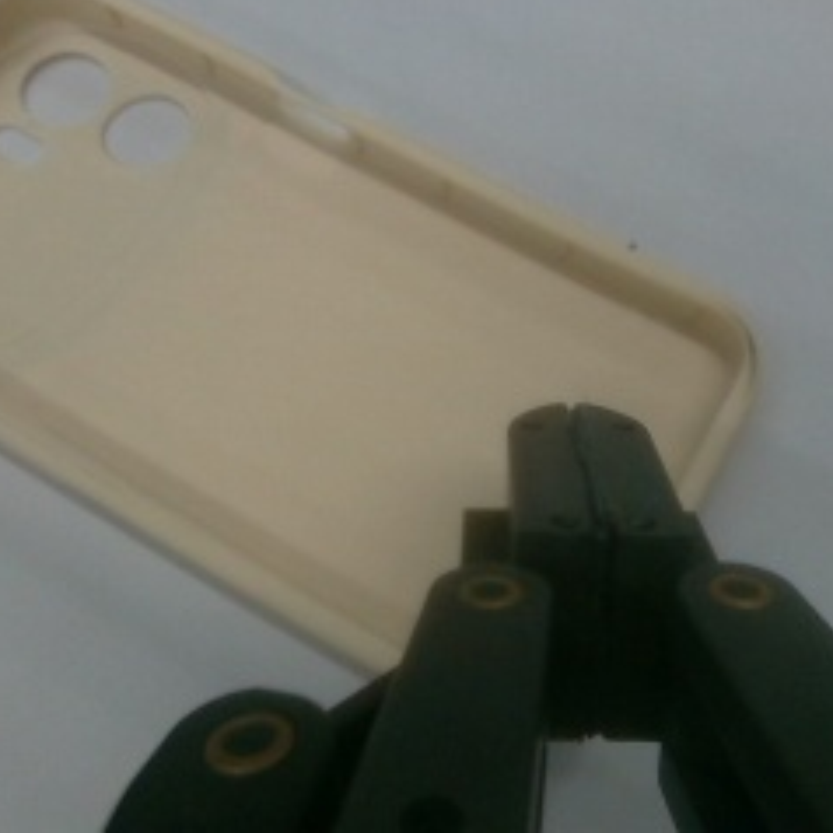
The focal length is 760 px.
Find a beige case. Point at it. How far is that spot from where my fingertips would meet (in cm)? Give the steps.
Where the fingertips would meet: pixel (559, 457), depth ≈ 11.2 cm
Beige case: pixel (246, 316), depth ≈ 14.2 cm
Forward = object depth − fingertip depth = 14.2 − 11.2 = 3.0 cm
Right of the fingertips ≈ -5.6 cm
Down from the fingertips ≈ -2.4 cm
Total distance = √(forward² + right² + down²) = √(3.0² + (-5.6)² + (-2.4)²) = 6.8 cm
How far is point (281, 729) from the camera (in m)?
0.05
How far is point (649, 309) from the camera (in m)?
0.14
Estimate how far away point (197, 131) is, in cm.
15.5
